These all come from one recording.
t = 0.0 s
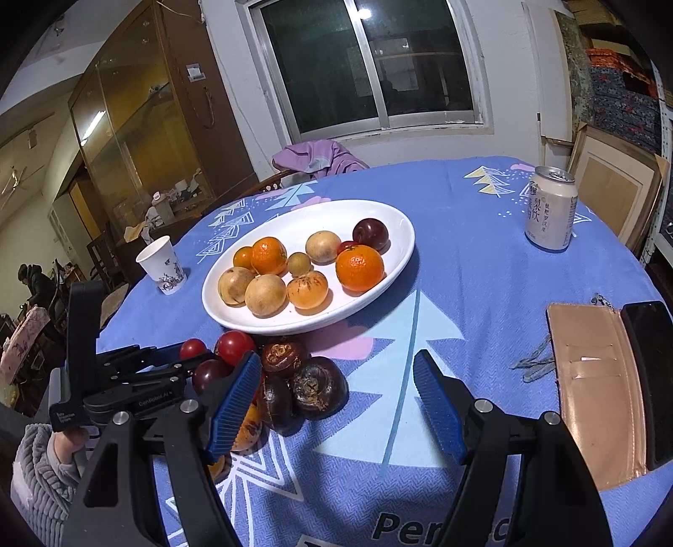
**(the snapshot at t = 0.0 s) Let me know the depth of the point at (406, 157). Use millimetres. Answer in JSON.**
{"estimate_mm": 1216}

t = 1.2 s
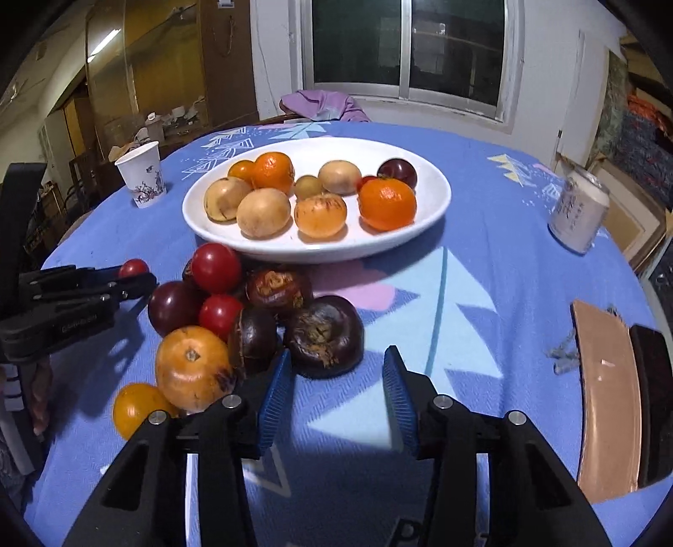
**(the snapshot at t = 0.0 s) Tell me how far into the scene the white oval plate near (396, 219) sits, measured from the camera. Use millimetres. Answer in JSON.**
{"estimate_mm": 301}

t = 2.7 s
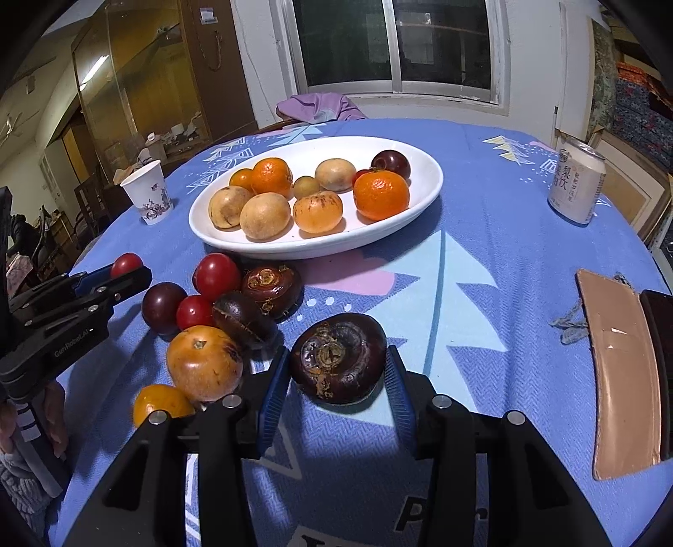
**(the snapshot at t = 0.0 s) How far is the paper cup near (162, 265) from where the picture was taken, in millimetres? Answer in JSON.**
{"estimate_mm": 346}

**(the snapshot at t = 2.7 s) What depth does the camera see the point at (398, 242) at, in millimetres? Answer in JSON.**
{"estimate_mm": 201}

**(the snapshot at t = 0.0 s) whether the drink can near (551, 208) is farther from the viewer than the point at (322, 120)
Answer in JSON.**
{"estimate": false}

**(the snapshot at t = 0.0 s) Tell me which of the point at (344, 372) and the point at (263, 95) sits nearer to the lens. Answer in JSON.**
{"estimate": "point at (344, 372)"}

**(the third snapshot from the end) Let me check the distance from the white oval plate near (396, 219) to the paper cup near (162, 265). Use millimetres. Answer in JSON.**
{"estimate_mm": 358}

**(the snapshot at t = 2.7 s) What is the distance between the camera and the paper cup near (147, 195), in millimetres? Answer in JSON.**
{"estimate_mm": 280}

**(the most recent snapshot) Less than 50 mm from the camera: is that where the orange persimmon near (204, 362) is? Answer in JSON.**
{"estimate": false}

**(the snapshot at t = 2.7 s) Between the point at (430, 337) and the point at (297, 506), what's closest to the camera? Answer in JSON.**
{"estimate": "point at (297, 506)"}

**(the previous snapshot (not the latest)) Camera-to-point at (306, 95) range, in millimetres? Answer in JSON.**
{"estimate_mm": 903}

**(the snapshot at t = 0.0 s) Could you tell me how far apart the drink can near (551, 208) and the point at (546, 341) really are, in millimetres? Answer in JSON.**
{"estimate_mm": 150}

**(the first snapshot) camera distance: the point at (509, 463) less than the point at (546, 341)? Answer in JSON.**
{"estimate": true}

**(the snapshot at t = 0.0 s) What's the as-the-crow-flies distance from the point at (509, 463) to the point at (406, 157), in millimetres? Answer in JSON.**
{"estimate_mm": 1388}

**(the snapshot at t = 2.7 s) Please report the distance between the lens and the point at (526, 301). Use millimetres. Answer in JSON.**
{"estimate_mm": 145}

